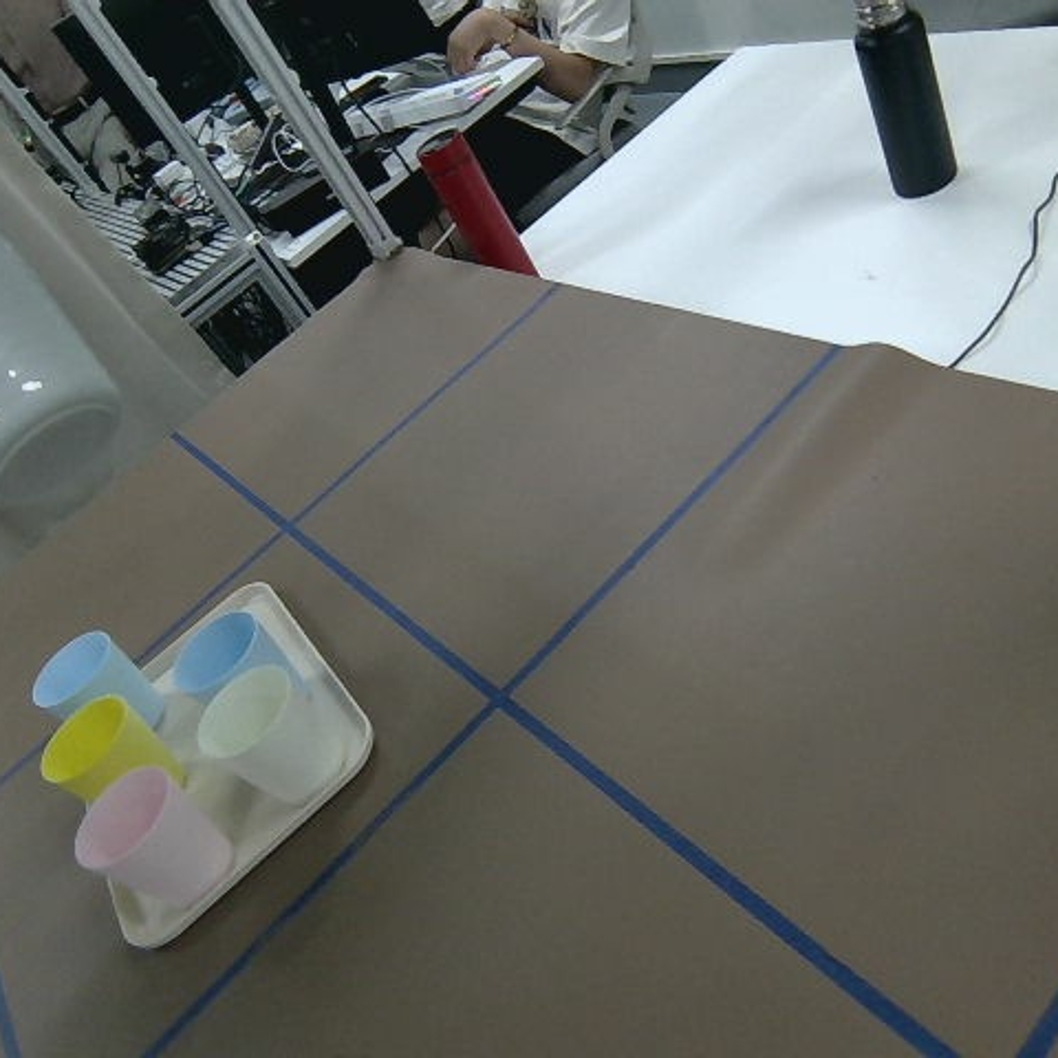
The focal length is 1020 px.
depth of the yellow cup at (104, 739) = 798 mm.
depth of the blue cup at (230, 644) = 801 mm.
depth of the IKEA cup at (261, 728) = 738 mm.
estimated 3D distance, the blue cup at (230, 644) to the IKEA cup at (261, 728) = 94 mm.
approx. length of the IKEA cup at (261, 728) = 100 mm.
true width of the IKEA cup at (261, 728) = 67 mm.
